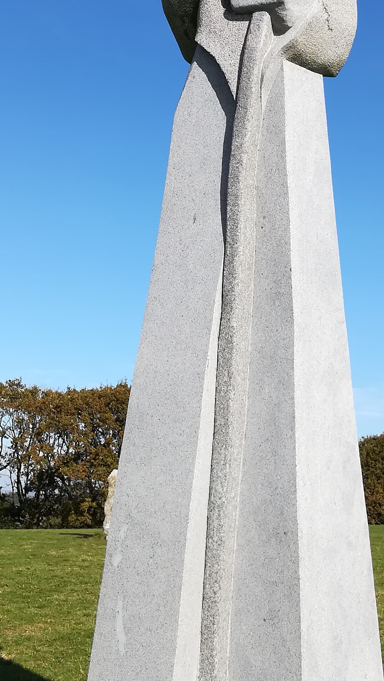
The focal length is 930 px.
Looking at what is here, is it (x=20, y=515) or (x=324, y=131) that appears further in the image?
(x=20, y=515)

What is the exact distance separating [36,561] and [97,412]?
1184cm

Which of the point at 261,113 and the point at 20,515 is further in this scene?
the point at 20,515

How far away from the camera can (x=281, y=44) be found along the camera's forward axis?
3.78 meters

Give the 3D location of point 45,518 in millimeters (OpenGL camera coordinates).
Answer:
(-3875, -4692, -25233)

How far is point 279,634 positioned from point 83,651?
4.81 m

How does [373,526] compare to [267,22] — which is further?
[373,526]

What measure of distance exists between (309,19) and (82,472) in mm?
21486

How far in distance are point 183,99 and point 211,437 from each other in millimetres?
1544

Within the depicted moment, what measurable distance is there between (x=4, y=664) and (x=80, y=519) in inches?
693

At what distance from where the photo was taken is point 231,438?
367cm

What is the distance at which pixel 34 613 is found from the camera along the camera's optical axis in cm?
927

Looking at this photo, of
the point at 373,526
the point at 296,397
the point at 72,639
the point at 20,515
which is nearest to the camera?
the point at 296,397

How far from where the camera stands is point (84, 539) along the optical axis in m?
16.1

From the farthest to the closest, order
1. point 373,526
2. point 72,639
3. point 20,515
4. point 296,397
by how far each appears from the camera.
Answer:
1. point 20,515
2. point 373,526
3. point 72,639
4. point 296,397

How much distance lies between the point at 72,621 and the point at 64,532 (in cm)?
924

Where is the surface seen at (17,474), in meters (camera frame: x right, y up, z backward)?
(-4.61, -3.52, -25.12)

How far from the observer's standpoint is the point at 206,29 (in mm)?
4024

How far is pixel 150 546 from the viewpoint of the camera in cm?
378

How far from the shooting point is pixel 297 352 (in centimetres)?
359

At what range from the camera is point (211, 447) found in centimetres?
374

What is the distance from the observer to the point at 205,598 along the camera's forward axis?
366 centimetres

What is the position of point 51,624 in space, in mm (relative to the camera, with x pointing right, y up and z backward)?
(-1279, -2590, -8783)
